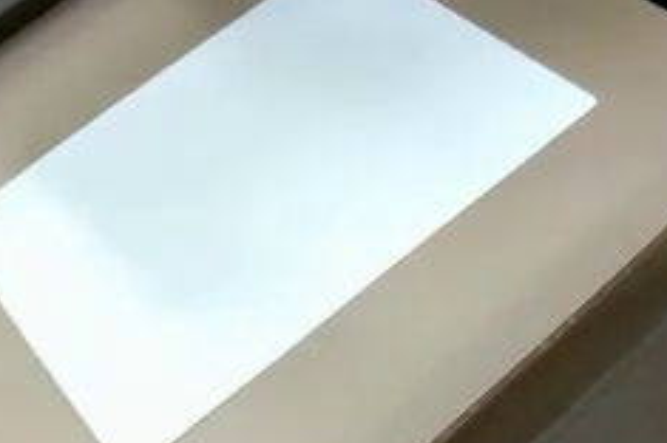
camera range to the paper at (225, 208) (mm) = 522
length (the paper at (225, 208)) (mm) = 294
